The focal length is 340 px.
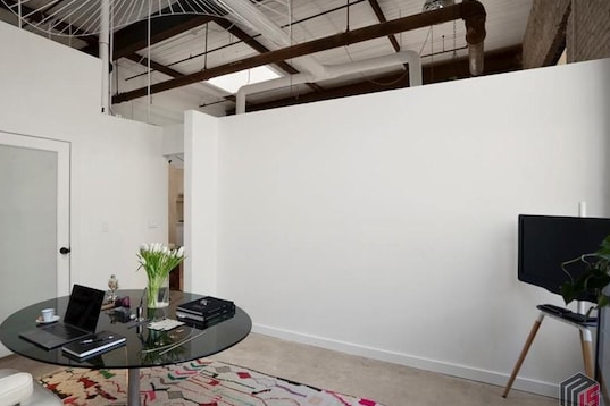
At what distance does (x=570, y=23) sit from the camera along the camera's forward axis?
3.48 m

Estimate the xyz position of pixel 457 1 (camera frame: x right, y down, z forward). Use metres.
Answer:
(1.89, -2.51, 4.38)

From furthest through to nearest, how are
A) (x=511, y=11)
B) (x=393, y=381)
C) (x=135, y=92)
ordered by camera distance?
1. (x=135, y=92)
2. (x=511, y=11)
3. (x=393, y=381)

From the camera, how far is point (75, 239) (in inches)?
149

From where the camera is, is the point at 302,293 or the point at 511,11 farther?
the point at 511,11

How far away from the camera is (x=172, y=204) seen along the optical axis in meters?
6.66

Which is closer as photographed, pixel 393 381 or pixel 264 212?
pixel 393 381

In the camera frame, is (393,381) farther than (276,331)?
No

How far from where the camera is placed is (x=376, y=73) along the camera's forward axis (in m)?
6.68

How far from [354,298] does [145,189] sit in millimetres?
3165

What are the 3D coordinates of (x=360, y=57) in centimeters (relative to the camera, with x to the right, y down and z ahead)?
(92, -245, 582)

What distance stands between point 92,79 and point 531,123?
176 inches

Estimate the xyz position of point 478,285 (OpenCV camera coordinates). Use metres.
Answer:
(1.46, 0.70, 2.99)

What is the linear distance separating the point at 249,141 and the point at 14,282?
279 centimetres

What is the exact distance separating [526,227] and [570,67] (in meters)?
1.28

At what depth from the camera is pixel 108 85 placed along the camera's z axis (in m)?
4.25

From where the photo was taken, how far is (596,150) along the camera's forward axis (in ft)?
8.77

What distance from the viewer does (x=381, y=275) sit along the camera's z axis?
3.36 meters

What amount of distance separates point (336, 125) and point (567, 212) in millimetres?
2068

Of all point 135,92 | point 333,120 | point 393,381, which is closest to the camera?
point 393,381

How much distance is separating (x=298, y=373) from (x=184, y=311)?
1.37m

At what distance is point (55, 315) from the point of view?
2.03 metres

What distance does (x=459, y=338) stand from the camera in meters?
3.05
